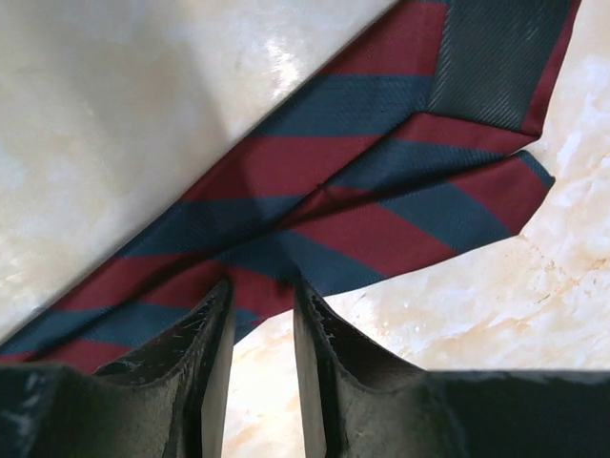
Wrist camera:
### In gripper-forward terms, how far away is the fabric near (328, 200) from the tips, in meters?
Roughly 0.023 meters ahead of the tips.

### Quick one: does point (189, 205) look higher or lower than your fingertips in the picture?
Point (189, 205) is higher in the picture.

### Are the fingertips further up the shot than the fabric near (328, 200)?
No.

